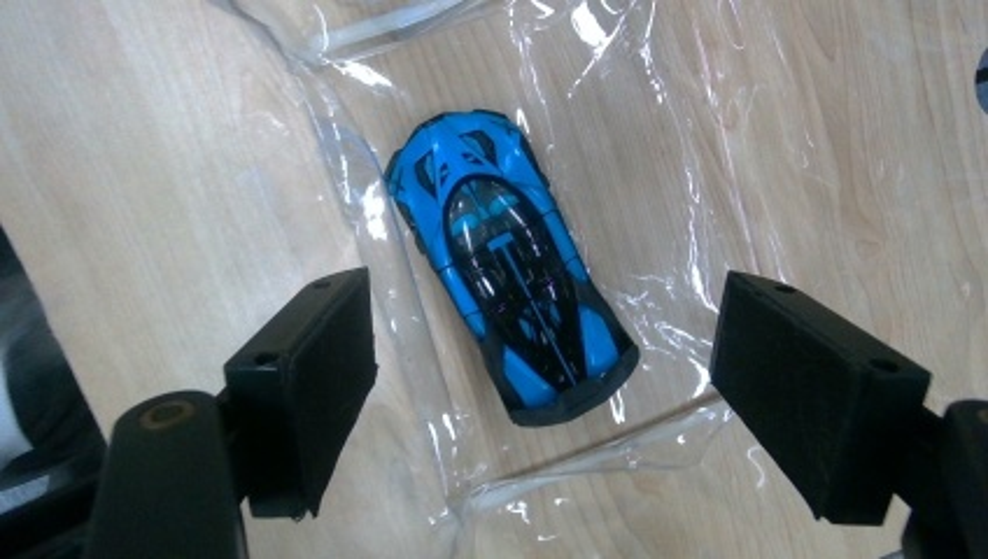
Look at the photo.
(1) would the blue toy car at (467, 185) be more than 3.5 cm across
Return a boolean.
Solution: true
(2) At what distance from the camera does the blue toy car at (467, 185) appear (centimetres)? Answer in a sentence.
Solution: The blue toy car at (467, 185) has a depth from the camera of 22.8 cm.
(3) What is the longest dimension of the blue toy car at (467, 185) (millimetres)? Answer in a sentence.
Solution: In real life, the blue toy car at (467, 185) is about 150 mm long.
